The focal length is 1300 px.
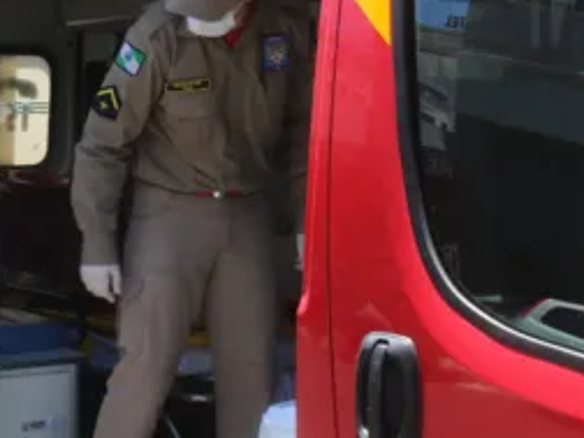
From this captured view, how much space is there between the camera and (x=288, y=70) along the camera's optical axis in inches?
159

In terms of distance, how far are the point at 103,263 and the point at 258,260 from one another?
49 cm

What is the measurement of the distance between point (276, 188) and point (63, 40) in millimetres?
2868

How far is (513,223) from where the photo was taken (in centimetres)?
234

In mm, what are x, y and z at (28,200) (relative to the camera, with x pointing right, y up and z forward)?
(-1276, 92, 6242)

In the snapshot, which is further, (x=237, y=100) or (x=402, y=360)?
(x=237, y=100)

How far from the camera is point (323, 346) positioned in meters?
2.53

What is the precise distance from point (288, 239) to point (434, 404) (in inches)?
94.9

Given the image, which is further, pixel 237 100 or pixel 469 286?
pixel 237 100

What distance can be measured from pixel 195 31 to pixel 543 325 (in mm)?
1927

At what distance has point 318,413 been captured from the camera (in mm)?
2545

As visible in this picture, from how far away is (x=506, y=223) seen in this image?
2.35 m

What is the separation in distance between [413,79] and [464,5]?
16 cm

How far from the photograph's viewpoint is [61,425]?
4265mm

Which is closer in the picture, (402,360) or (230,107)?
(402,360)

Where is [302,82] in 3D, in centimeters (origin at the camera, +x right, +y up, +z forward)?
(3, 42, 411)

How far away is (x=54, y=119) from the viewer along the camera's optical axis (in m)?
6.76

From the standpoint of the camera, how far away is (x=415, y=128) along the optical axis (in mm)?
2421

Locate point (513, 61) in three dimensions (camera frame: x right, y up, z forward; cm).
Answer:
(38, 27, 235)

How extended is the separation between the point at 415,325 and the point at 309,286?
274mm

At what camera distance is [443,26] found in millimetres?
2423
